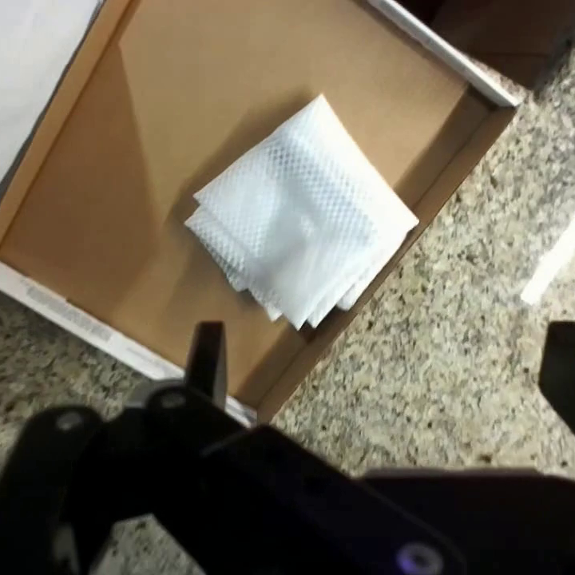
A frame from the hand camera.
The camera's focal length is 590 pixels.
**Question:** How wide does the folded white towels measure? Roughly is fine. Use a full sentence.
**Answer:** Side to side, the width of the folded white towels is about 17 centimetres.

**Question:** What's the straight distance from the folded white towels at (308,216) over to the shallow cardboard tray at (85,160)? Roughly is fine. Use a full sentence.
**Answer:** A straight line from the folded white towels to the shallow cardboard tray would be 21 centimetres long.

